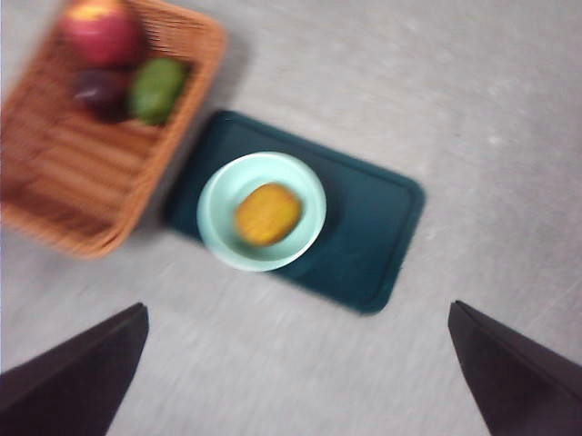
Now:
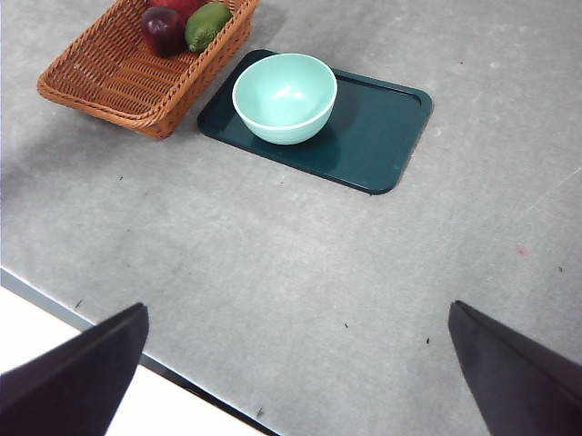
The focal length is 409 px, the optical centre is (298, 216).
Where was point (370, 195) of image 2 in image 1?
[360, 317]
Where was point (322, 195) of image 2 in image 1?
[308, 316]
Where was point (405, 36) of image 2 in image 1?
[396, 93]
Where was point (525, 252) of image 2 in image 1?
hidden
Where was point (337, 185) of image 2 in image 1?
[324, 304]
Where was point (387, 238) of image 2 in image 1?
[378, 371]
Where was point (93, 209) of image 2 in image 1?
[56, 336]
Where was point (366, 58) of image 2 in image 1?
[352, 125]
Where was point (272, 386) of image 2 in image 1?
out of view
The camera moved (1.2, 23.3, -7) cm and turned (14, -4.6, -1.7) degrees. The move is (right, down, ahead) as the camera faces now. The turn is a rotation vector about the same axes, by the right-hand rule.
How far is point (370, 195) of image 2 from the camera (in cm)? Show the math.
Match in image 1: (360, 317)
Lens distortion: small
With the camera's turn undone = (360, 317) rotated by (-14, 4.6, 1.7) degrees = (397, 438)
Disparity in y = 438 - 195 = 243 px
Pixels from centre = 438 - 216 = 222 px
Depth = (focal length · move down - pixels from centre · move ahead) / disparity = (409 · 23.3 - 222 · (-7)) / 243 = (9529.7 - (-1554)) / 243 = 11083.7 / 243 = 45.6 cm
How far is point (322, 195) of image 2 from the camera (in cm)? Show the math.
Match in image 1: (308, 316)
Lens distortion: small
With the camera's turn undone = (308, 316) rotated by (-14, 4.6, 1.7) degrees = (339, 433)
Disparity in y = 433 - 195 = 238 px
Pixels from centre = 433 - 216 = 217 px
Depth = (focal length · move down - pixels from centre · move ahead) / disparity = (409 · 23.3 - 217 · (-7)) / 238 = (9529.7 - (-1519)) / 238 = 11048.7 / 238 = 46.4 cm
